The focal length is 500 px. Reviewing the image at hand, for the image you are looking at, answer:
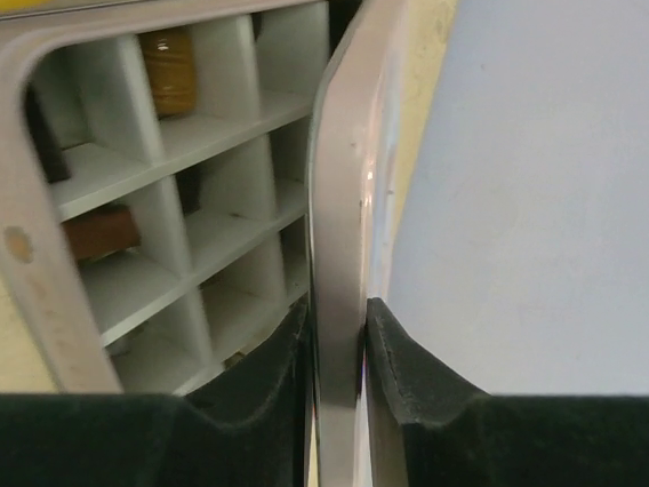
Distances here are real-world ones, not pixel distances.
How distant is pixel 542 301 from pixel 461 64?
0.762 ft

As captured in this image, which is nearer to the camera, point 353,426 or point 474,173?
point 353,426

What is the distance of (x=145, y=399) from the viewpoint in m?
0.037

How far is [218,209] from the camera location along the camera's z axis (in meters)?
0.264

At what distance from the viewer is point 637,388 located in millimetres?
382

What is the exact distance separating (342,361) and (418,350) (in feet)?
0.091

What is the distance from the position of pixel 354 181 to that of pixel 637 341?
1.261 feet

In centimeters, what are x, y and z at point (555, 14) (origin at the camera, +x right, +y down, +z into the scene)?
(20.3, -20.1, 42.9)

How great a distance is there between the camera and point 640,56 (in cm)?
39.3

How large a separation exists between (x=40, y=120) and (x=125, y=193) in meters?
0.036

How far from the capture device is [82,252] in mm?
200

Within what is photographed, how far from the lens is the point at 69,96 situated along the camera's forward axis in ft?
0.621

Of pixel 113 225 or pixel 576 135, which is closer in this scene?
pixel 113 225

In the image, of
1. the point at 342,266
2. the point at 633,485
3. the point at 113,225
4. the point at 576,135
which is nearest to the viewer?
the point at 633,485

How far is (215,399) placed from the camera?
0.075 metres

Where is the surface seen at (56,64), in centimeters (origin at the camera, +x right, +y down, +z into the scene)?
(-9.6, -6.4, 18.3)

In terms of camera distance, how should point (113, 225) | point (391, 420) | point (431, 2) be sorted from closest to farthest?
point (391, 420), point (113, 225), point (431, 2)

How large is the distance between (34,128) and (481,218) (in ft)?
1.232

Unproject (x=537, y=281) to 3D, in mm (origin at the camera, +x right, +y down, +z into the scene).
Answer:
(188, 34, 429)

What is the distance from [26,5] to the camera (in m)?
0.144

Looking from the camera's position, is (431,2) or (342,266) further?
(431,2)

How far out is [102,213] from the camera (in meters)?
0.203

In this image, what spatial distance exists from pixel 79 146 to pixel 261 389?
0.511ft
